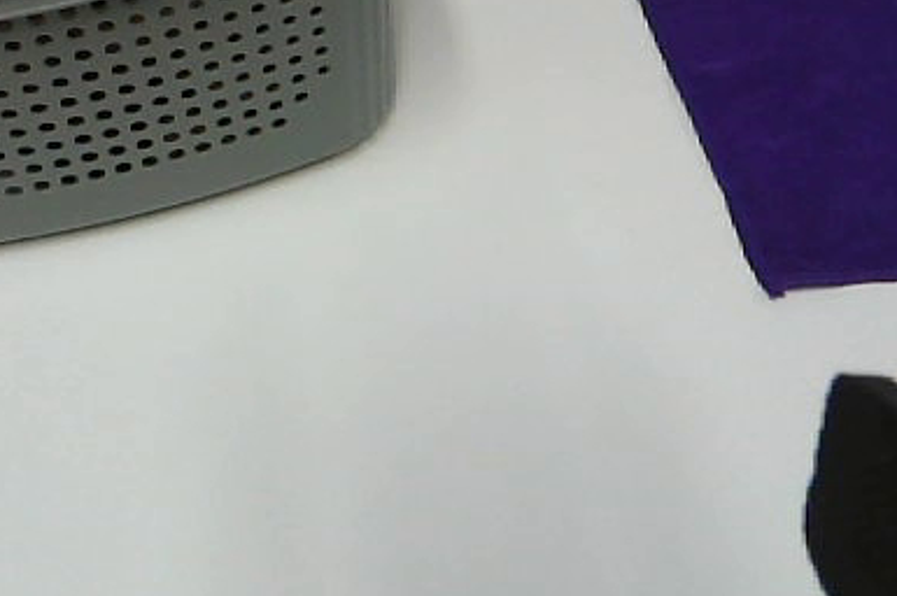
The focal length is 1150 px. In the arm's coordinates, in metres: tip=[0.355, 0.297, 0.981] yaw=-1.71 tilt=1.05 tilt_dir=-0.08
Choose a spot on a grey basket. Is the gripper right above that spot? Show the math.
Grey basket: at (112, 94)
Going straight down, the gripper lands: below the image
Offset right in the image ~ -0.101 m
Offset up in the image ~ 0.223 m
Image right, in the arm's axes = (cos(yaw), sin(yaw)) = (cos(-1.71), sin(-1.71)) = (-0.139, -0.990)
Image up, in the arm's axes = (-sin(yaw), cos(yaw)) = (0.990, -0.139)
Move = offset right * image right + offset up * image up = -0.101 * (-0.139, -0.990) + 0.223 * (0.990, -0.139) = (0.235, 0.069) m
Goal = tip + move = (0.355, 0.297) + (0.235, 0.069) = (0.590, 0.366) m
Length of the move = sqrt(0.235**2 + 0.069**2) = 0.245 m
Lined up (within 0.02 m)? 0.245 >= 0.02, so no
